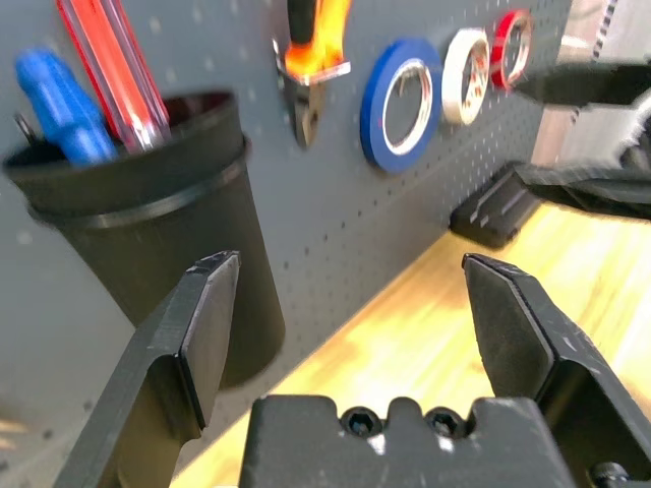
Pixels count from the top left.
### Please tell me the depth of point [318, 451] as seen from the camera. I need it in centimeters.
Point [318, 451] sits about 5.3 cm away.

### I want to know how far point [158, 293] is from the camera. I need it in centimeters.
It's roughly 14.9 cm from the lens.

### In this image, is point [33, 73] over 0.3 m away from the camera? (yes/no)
No.

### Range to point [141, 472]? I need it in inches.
Looks like 2.8 in.

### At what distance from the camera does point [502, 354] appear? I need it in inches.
Point [502, 354] sits about 3.8 in away.

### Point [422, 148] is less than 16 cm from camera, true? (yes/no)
No.

